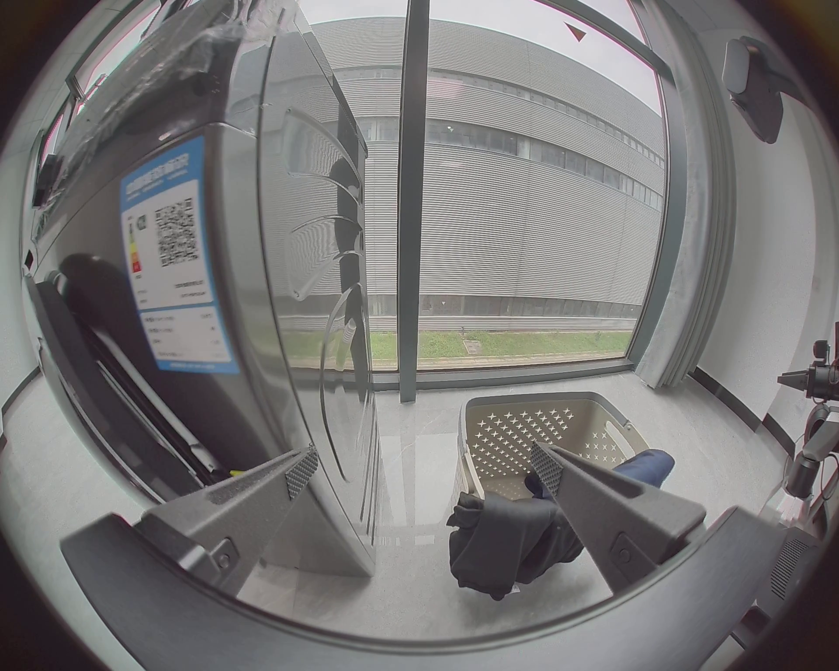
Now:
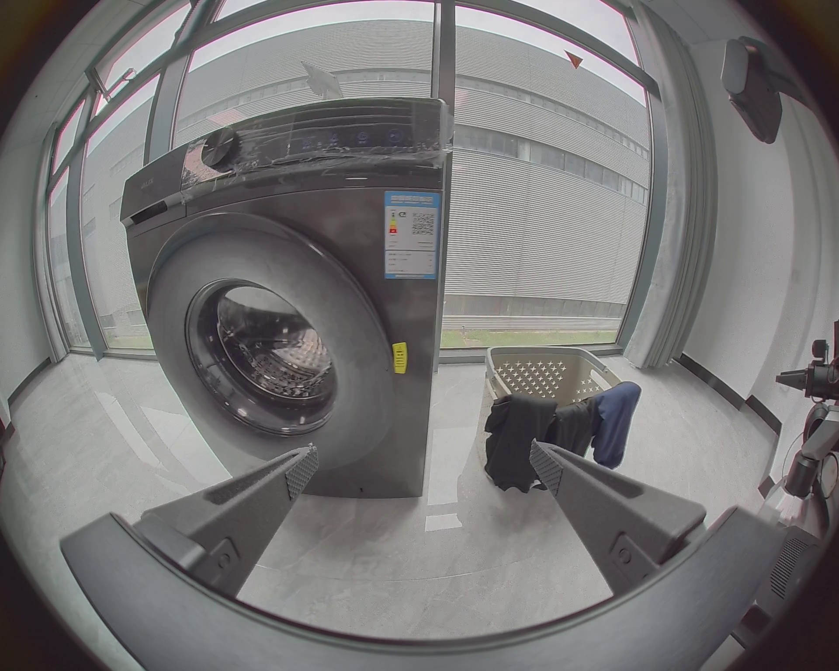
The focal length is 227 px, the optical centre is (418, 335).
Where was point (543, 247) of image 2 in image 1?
[546, 248]
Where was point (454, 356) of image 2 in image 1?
[437, 380]
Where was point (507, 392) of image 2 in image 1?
[479, 487]
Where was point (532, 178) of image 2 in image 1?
[531, 162]
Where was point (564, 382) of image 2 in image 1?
[570, 432]
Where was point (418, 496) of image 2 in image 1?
[370, 574]
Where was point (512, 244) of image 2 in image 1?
[508, 245]
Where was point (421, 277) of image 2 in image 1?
[212, 369]
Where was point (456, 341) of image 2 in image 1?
[440, 362]
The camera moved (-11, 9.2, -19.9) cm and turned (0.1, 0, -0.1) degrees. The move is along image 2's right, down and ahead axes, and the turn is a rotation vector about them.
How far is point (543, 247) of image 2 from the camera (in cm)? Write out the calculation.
Match in image 1: (546, 248)
Lens distortion: too large to triangulate
Estimated depth ≈ 106.3 cm
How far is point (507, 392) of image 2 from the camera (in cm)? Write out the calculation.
Match in image 1: (479, 487)
Lens distortion: too large to triangulate
Estimated depth ≈ 46.8 cm
